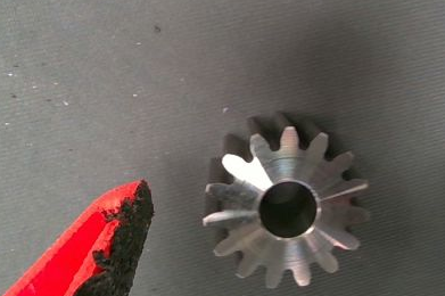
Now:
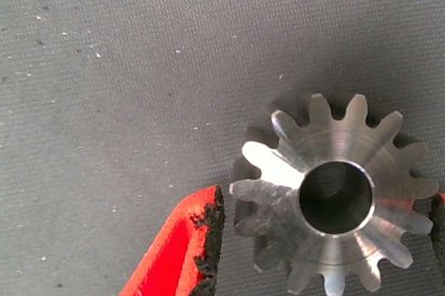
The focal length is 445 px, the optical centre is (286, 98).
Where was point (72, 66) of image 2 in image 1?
[44, 114]
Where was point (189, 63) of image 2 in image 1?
[145, 104]
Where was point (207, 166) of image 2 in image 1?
[168, 189]
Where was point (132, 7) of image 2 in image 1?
[92, 60]
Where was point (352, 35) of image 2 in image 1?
[283, 71]
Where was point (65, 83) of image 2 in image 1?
[39, 129]
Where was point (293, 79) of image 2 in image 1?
[235, 111]
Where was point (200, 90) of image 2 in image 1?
[157, 126]
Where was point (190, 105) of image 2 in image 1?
[149, 139]
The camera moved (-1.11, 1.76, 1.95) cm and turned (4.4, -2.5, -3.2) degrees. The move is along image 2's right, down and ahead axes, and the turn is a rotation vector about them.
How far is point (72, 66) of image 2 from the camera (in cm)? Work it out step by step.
Same point in image 1: (44, 114)
Lens distortion: small
Without the rotation = (44, 114) rotated by (-4.4, 2.5, 3.2) degrees = (66, 135)
Parallax in y = 135 - 66 = 69 px
Pixels from centre = 135 - 98 = 37 px
Depth = (focal length × move down - pixels from centre × move ahead) / parallax = (445 × 1.76 - 37 × 1.95) / 69 = (783.2 - 72.15) / 69 = 711.05 / 69 = 10.3 cm
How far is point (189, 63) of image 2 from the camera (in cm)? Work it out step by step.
Same point in image 1: (145, 104)
Lens distortion: small
Without the rotation = (145, 104) rotated by (-4.4, 2.5, 3.2) degrees = (165, 131)
Parallax in y = 131 - 63 = 68 px
Pixels from centre = 131 - 98 = 33 px
Depth = (focal length × move down - pixels from centre × move ahead) / parallax = (445 × 1.76 - 33 × 1.95) / 68 = (783.2 - 64.35) / 68 = 718.85 / 68 = 10.6 cm
